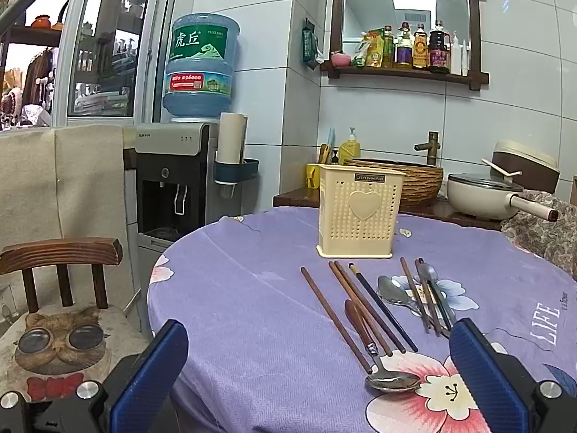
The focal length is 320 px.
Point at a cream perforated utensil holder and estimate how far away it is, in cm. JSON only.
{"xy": [359, 199], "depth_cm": 54.2}
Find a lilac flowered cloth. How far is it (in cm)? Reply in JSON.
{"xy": [271, 391], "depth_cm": 23.9}
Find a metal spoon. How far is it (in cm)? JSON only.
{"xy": [388, 382], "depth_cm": 24.6}
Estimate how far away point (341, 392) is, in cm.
24.3
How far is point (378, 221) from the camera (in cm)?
56.1
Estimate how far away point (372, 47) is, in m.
1.285
